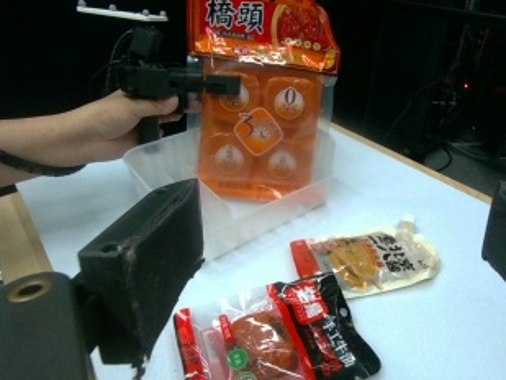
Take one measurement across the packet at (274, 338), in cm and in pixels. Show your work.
Physical span: about 14.7 cm
Opposite edges: (182, 356), (352, 324)
Span in pixels = sqrt((352 - 182)^2 + (356 - 324)^2) = 173 px
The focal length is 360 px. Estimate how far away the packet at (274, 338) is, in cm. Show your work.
Depth = focal length * physical span / span in pixels = 360 * 14.7 / 173 = 30.6 cm
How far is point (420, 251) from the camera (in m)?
0.41
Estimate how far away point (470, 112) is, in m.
2.11
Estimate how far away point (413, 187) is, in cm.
54.5
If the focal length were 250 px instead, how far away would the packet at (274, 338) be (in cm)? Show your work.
Depth = focal length * physical span / span in pixels = 250 * 14.7 / 173 = 21.2 cm
